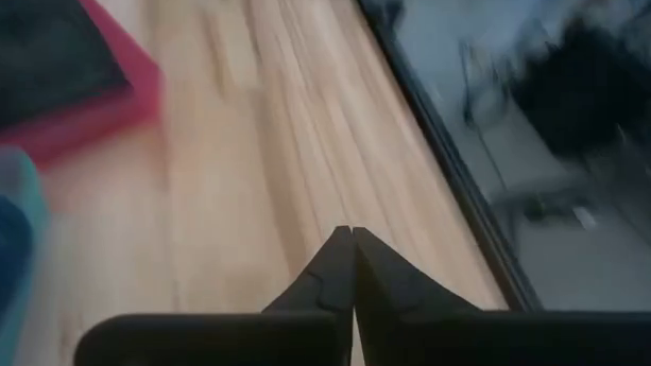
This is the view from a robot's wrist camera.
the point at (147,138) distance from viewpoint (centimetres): 39.5
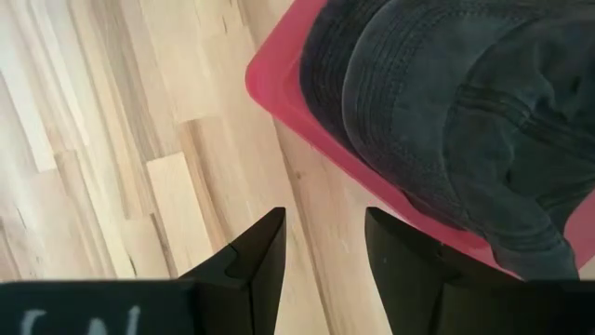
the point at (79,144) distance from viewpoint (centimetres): 30.1
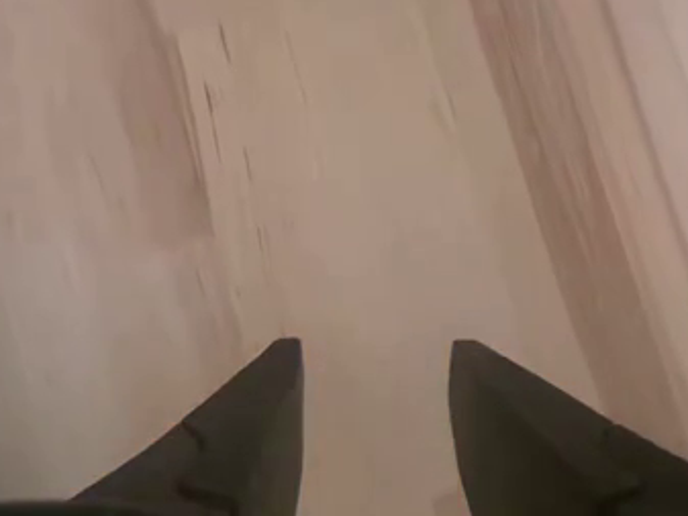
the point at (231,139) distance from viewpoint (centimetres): 22.7
